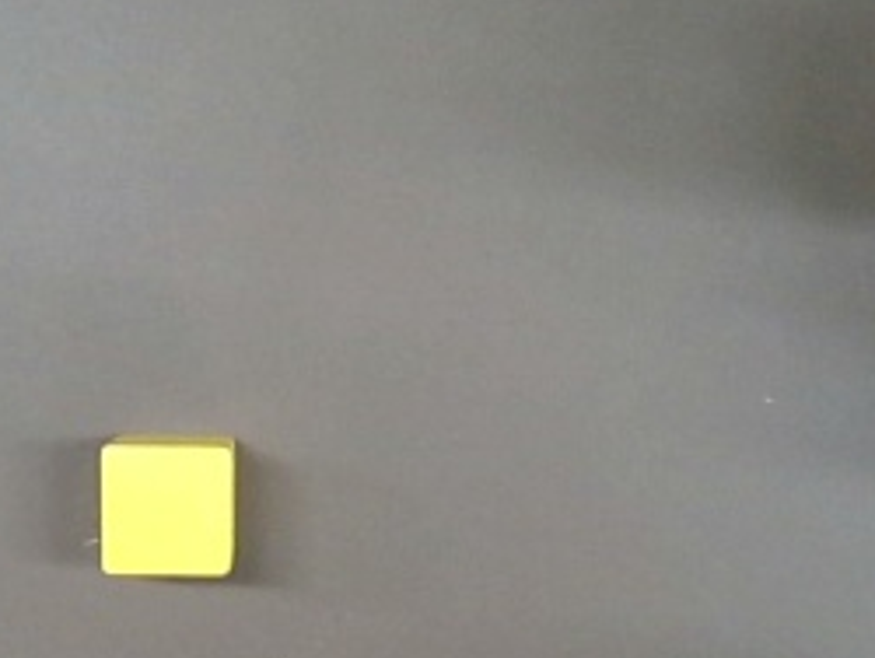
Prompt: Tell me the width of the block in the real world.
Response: 5.6 centimeters

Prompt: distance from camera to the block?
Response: 53.9 centimeters

